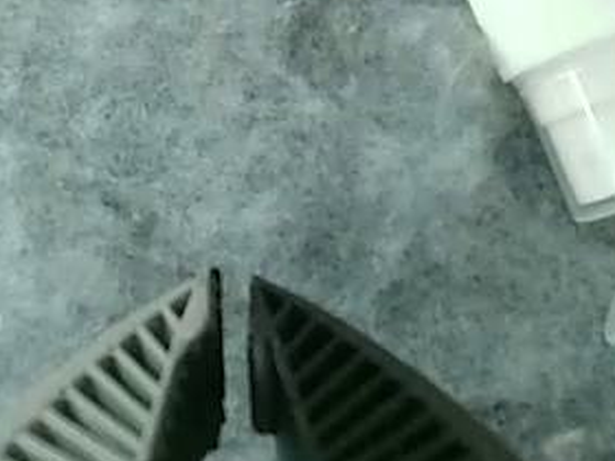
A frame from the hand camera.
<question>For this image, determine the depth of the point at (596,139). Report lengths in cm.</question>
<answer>13.9cm</answer>
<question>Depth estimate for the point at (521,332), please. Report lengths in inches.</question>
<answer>5.6in</answer>
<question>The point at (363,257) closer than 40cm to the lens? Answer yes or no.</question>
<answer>Yes</answer>
